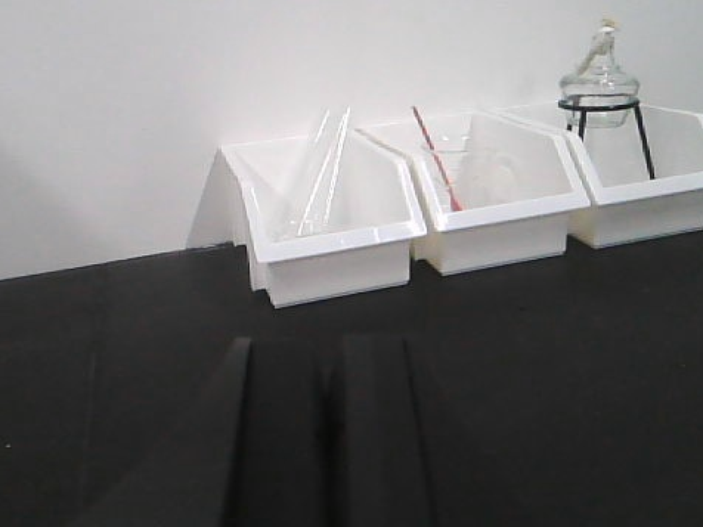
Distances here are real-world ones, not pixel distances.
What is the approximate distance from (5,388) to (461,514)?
0.55 meters

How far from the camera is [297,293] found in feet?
2.11

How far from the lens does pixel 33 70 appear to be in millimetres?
711

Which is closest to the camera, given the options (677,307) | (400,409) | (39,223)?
(400,409)

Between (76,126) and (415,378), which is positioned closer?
(415,378)

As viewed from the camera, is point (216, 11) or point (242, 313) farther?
point (216, 11)

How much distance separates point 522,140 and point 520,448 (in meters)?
0.39

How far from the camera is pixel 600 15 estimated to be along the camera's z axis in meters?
0.87

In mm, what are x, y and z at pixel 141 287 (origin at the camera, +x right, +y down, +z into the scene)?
(-207, 23, 717)

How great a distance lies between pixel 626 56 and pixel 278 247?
54.7cm

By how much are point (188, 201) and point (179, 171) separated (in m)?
0.04

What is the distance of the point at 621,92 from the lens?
29.06 inches

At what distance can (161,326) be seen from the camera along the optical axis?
2.064 ft

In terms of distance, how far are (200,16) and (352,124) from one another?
8.09 inches

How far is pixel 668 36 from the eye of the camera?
2.964ft

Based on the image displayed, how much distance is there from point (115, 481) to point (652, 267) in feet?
1.58

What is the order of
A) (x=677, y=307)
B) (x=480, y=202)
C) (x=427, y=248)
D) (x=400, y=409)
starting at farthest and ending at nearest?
(x=480, y=202), (x=427, y=248), (x=677, y=307), (x=400, y=409)

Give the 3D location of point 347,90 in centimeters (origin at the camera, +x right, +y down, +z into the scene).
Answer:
(-0.4, -19.5, 81.0)

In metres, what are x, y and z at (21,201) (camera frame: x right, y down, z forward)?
(-0.344, -0.065, 0.750)

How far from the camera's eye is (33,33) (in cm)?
70.0

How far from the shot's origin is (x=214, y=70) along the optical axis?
76.1cm

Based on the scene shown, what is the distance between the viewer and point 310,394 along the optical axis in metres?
0.10
